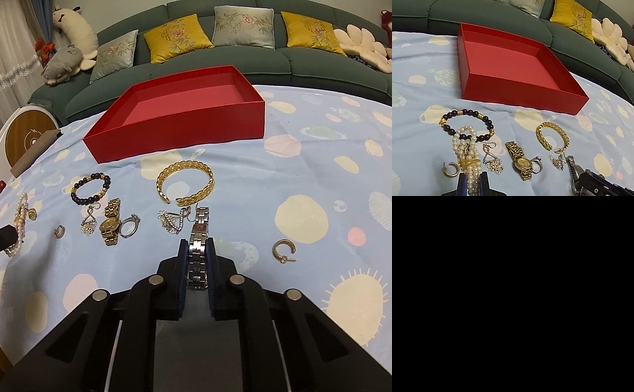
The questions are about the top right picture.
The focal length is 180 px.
What distance separates the green sofa at (444, 6) from the camera? Roughly is fine.
Answer: 82 cm, roughly.
How far from the green sofa at (444, 6) is the spot at pixel (395, 165)? Roughly is fine.
Answer: I get 92 cm.
Please tell me the depth of the empty red box at (510, 71) as seen from the camera. Roughly is fine.
Answer: Approximately 39 cm.
